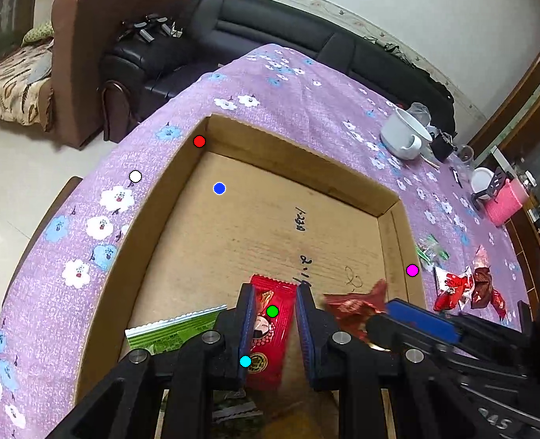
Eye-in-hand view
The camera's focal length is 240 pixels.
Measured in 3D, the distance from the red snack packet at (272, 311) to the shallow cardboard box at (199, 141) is 14.2 centimetres.
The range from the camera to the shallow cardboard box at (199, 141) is 18.7 centimetres.
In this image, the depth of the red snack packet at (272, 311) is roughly 12.8 centimetres.
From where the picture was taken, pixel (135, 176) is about 16.2 centimetres away.
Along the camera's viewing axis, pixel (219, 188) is 19.0 centimetres out.
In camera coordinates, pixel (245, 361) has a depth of 7.3 centimetres.
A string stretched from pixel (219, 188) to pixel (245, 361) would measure 14.2 centimetres.
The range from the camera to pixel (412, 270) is 18.0 centimetres.
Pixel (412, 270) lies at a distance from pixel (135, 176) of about 23.9 centimetres.
